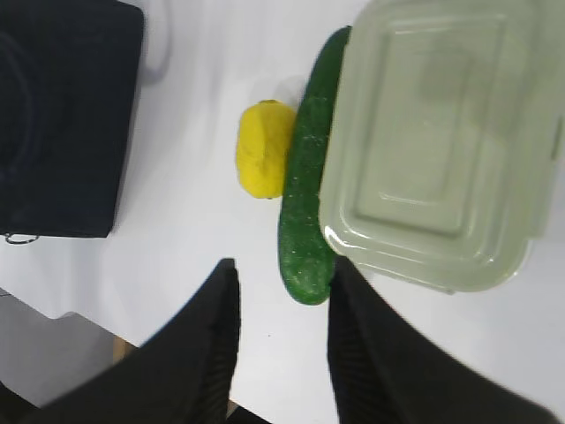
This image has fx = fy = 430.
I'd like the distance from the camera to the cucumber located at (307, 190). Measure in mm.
around 270 millimetres
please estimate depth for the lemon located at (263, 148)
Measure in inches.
around 11.2 inches
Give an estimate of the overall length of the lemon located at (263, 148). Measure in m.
around 0.068 metres
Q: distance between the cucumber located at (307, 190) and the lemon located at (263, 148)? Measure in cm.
around 4.2 centimetres
